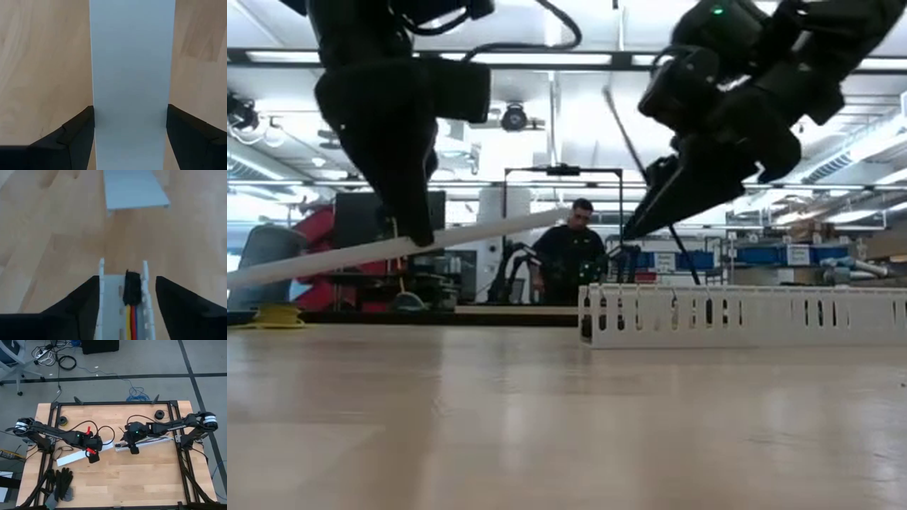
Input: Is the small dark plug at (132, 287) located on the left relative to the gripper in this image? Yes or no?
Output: No.
